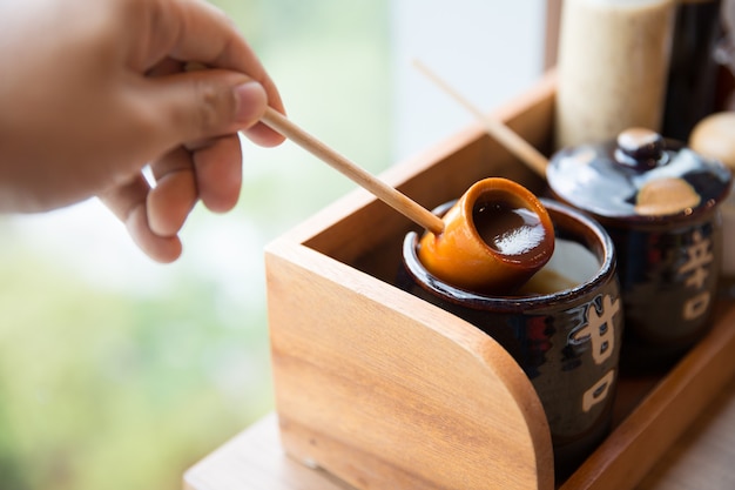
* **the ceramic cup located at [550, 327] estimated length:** 10.4 cm
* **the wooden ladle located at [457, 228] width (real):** 4.0 cm
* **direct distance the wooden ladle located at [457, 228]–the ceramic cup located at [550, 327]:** 5.0 cm
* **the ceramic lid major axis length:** 7.8 cm
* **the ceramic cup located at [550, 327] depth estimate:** 48.5 cm
